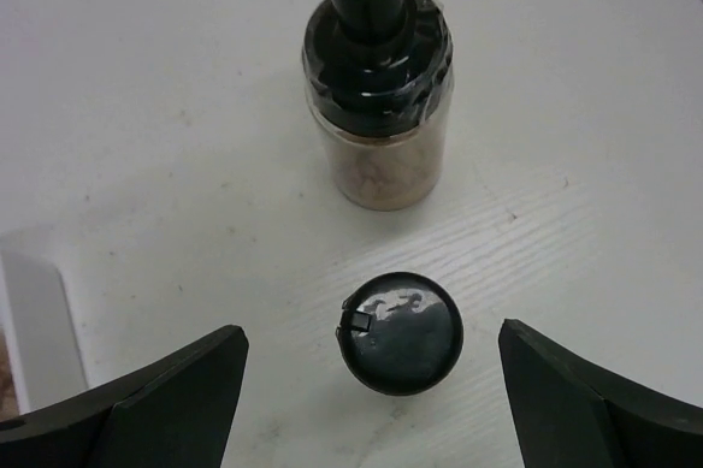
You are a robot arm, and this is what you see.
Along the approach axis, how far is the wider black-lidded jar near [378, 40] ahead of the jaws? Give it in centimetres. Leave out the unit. 8.6
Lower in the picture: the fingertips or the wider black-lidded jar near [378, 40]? the fingertips
